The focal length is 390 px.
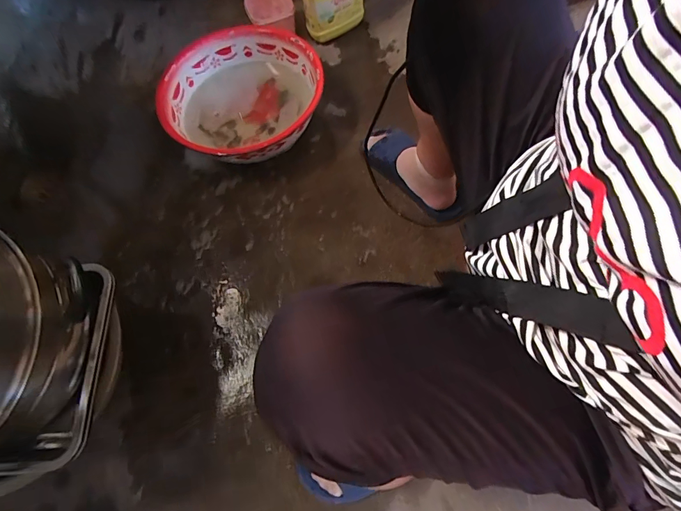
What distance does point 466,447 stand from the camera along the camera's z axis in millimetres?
272

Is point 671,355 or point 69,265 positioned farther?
point 69,265

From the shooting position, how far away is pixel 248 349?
713 mm

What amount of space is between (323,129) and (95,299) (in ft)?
1.83

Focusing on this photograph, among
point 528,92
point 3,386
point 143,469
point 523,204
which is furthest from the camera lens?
point 143,469

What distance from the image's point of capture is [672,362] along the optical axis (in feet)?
0.67

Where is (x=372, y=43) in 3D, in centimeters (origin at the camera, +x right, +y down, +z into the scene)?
(8.0, -52.7, 97.6)

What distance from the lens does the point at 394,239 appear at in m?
0.77

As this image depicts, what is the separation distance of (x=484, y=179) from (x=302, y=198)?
43.8cm

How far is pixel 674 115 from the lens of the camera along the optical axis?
0.20 m

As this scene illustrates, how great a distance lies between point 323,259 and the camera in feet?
2.60

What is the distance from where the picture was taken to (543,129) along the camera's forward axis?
41.6cm

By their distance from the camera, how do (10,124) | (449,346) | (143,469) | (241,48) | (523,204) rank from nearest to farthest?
(449,346) → (523,204) → (143,469) → (241,48) → (10,124)

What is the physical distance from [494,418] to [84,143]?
3.916ft

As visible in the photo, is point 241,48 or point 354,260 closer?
point 354,260

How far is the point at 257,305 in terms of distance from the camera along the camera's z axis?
746mm

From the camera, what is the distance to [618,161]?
0.22 meters

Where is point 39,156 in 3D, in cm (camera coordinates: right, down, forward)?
(-81.5, -26.9, 106.3)

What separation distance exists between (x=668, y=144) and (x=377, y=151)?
0.61 metres

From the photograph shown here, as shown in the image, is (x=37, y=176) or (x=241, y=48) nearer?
(x=241, y=48)

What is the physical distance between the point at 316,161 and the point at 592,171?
687mm

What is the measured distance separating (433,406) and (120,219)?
118.1 centimetres

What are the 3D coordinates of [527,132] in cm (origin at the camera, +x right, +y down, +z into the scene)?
(20.0, -13.2, 42.1)
